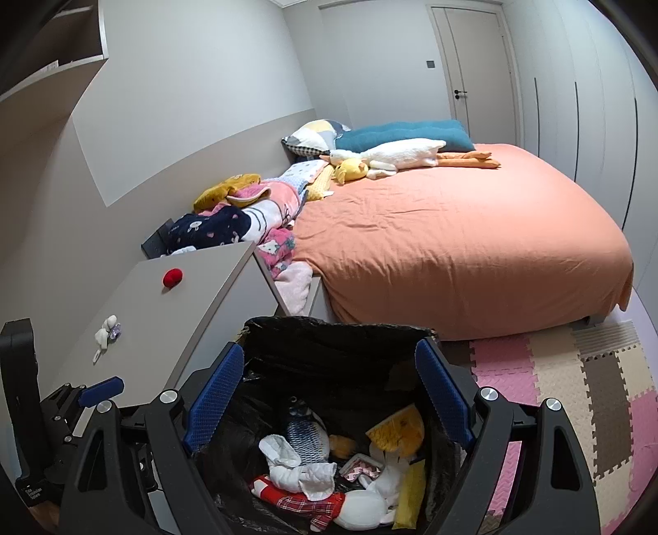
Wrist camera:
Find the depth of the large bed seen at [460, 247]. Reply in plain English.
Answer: I'd estimate 78.4cm.
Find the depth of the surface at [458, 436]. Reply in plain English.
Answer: I'd estimate 6.5cm.
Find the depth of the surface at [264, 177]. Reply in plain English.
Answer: I'd estimate 145.7cm.
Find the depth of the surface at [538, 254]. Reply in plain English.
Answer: I'd estimate 66.9cm.
